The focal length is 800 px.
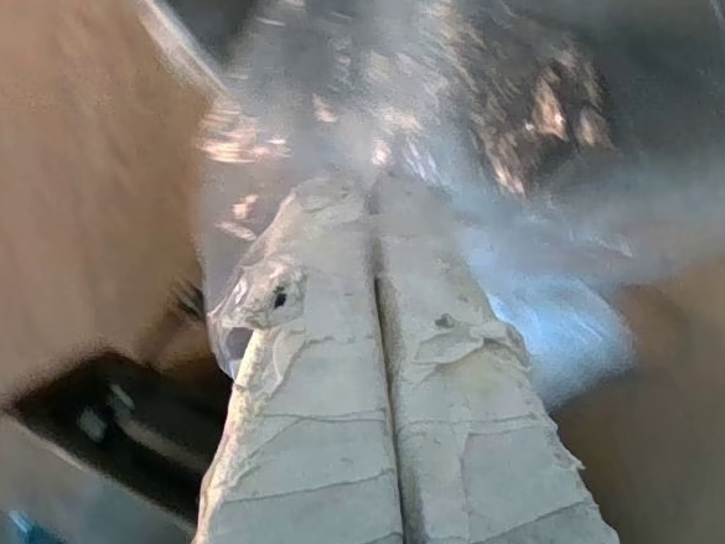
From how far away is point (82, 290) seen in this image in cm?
80.7

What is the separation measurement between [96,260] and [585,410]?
47.5cm

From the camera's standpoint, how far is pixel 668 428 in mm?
519

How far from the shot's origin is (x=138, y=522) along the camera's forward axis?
1.386 ft

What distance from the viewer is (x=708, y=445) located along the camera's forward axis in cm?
51.1

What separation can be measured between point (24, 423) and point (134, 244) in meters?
0.30

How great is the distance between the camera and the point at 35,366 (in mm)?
931

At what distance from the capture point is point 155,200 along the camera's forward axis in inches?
26.69

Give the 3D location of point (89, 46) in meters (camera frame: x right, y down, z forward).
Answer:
(-0.225, -0.185, 0.637)

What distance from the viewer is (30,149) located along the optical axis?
2.443 feet

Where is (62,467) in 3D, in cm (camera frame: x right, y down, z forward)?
(-16.9, 11.0, 44.1)

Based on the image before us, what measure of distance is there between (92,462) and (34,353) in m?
0.55

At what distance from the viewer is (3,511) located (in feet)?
1.71

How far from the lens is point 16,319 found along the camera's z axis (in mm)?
905

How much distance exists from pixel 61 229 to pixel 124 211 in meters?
0.11

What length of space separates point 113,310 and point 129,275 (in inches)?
2.46

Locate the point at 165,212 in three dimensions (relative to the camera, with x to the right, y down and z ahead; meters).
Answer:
(-0.171, -0.051, 0.680)

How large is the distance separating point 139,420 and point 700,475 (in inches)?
13.72
